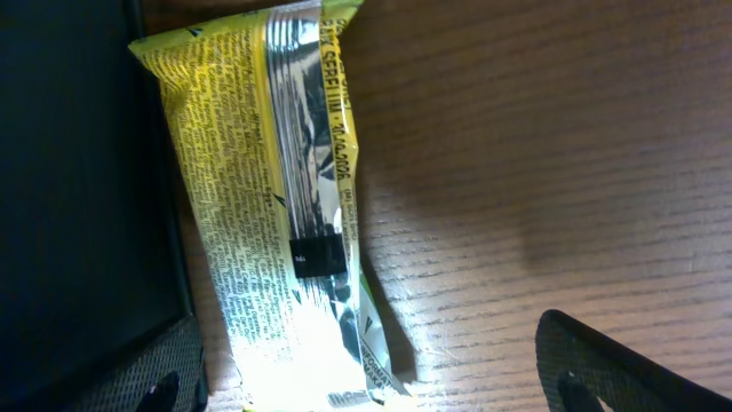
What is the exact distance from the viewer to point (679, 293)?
110mm

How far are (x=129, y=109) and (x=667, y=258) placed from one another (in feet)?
0.513

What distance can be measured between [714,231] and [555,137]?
54mm

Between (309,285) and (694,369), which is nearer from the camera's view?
(309,285)

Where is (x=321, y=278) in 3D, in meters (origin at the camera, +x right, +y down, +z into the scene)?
(-0.010, 0.018, 0.091)

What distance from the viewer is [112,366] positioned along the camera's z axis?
2.57 inches

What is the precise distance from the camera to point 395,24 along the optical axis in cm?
9.9

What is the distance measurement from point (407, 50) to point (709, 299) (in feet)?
0.379

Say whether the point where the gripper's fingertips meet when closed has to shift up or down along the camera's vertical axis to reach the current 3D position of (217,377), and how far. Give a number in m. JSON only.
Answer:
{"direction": "down", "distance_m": 0.026}

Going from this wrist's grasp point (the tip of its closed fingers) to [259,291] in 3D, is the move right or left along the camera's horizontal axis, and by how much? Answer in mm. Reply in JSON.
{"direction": "left", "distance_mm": 27}

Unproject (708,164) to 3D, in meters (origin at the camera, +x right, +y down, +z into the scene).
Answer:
(0.095, -0.011, 0.101)

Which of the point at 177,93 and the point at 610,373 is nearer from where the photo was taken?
the point at 610,373

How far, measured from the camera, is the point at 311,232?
89mm

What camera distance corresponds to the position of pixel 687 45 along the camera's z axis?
0.309ft

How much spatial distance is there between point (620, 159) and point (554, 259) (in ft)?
0.109

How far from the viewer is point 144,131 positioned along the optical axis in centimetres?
10.2

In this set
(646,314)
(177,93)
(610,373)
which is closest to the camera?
(610,373)

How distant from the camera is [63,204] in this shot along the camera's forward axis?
0.075 meters

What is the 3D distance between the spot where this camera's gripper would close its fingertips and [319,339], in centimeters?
1.1

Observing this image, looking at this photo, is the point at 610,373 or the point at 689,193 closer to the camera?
the point at 610,373

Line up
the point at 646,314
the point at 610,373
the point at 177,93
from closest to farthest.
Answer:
1. the point at 610,373
2. the point at 177,93
3. the point at 646,314

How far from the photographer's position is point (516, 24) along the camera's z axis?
9.7 cm

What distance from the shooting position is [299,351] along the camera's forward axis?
0.327 feet

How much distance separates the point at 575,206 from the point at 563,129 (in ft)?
0.074

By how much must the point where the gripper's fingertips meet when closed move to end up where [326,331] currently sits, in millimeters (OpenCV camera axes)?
(-9, -2, 1)

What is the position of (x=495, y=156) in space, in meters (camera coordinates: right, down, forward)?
(0.038, -0.014, 0.105)

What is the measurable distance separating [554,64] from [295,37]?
0.068 m
